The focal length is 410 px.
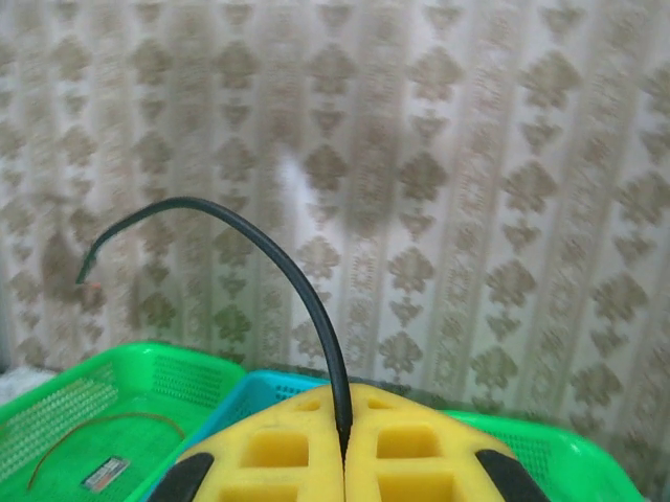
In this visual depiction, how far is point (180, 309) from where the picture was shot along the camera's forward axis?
706 millimetres

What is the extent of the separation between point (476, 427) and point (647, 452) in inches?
10.09

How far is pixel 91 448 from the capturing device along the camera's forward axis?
0.596 m

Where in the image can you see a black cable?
(309, 293)

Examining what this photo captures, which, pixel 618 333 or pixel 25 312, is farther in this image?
pixel 25 312

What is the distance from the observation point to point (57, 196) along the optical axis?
2.315 feet

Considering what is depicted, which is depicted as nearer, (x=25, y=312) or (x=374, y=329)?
(x=374, y=329)

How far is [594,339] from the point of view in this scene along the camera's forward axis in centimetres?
57.1

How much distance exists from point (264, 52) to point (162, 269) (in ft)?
1.270

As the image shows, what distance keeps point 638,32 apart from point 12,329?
113.0cm

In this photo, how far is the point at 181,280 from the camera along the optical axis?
0.692 metres

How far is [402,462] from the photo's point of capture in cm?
6.1

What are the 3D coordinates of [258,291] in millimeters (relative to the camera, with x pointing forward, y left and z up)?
(666, 130, -66)

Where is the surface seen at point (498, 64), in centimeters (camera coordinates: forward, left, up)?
(51.7, -20.5, 23.8)

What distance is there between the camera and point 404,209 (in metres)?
0.586

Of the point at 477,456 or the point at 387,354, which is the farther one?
the point at 387,354

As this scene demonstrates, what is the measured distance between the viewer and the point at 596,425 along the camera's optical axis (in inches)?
23.55

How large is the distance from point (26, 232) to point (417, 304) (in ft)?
2.324
